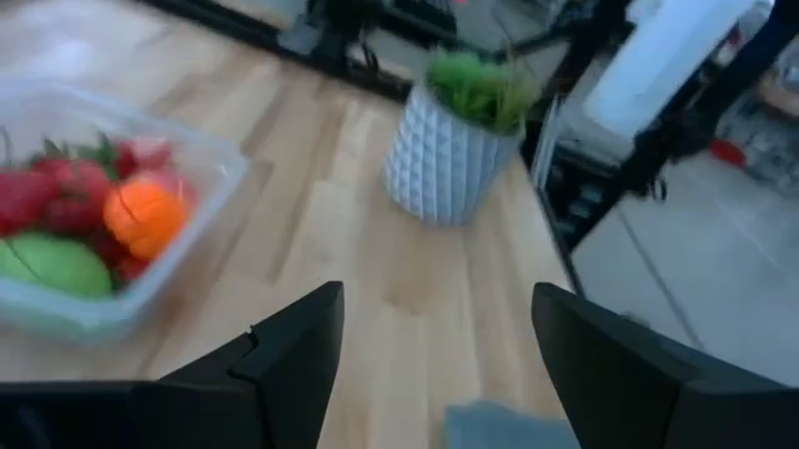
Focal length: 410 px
- Euclidean distance, fingertips → the lime-green fruit? Answer in a sentence.
- I'd put it at 21.9 cm.
